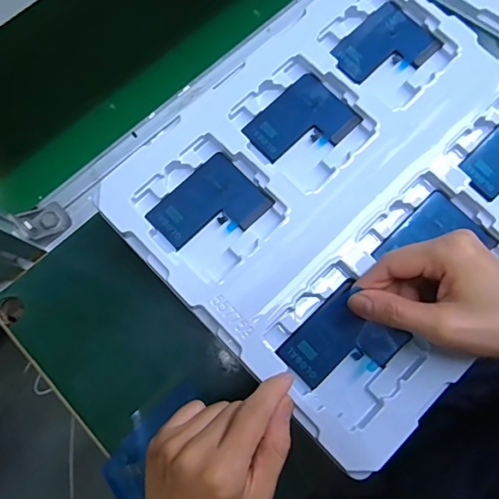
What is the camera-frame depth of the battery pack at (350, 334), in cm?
31.5
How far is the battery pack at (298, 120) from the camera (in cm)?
35.0
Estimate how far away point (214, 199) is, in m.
0.33
